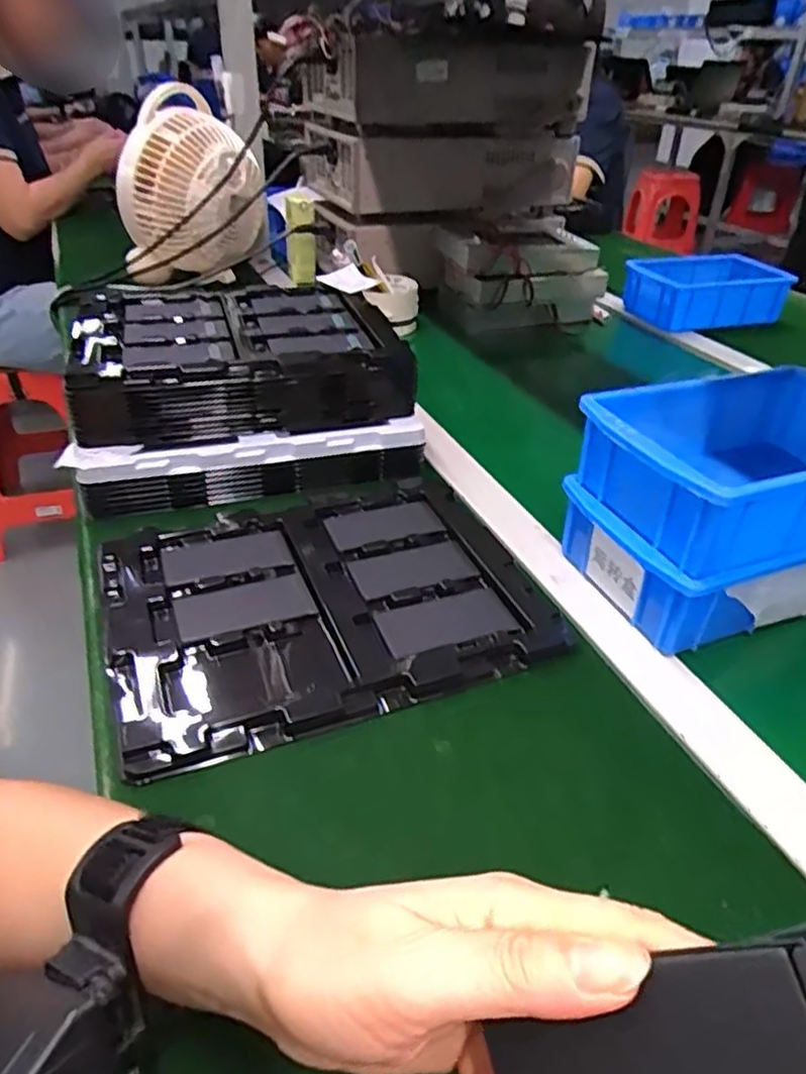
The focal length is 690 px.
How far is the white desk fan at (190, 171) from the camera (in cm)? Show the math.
Endpoints: (167, 82), (166, 282)
True size ~ 27.1 cm
Apparent size = sqrt((167 - 166)**2 + (282 - 82)**2) = 200 px
Distance = focal length * true size / apparent size = 690 * 27.1 / 200 = 93.5 cm
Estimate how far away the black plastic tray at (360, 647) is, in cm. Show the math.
Endpoints: (117, 742), (566, 620)
True size ~ 31.8 cm
Apparent size = sqrt((566 - 117)**2 + (742 - 620)**2) = 465 px
Distance = focal length * true size / apparent size = 690 * 31.8 / 465 = 47.2 cm
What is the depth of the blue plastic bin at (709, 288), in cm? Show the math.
Endpoints: (622, 297), (792, 288)
True size ~ 24.4 cm
Apparent size = sqrt((792 - 622)**2 + (297 - 288)**2) = 170 px
Distance = focal length * true size / apparent size = 690 * 24.4 / 170 = 99.0 cm
